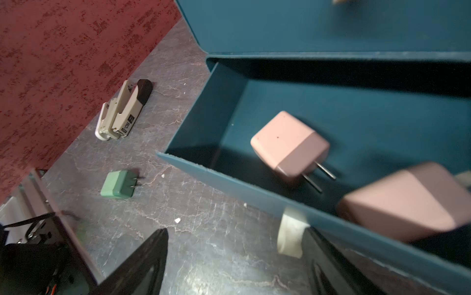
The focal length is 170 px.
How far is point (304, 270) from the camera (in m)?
0.169
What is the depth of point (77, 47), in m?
0.440
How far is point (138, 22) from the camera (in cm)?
54.2
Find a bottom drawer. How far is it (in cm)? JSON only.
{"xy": [390, 112], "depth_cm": 12.3}
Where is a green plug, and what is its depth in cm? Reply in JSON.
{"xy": [120, 182], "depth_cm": 27.3}
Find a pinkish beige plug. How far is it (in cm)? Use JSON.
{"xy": [288, 145], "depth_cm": 12.8}
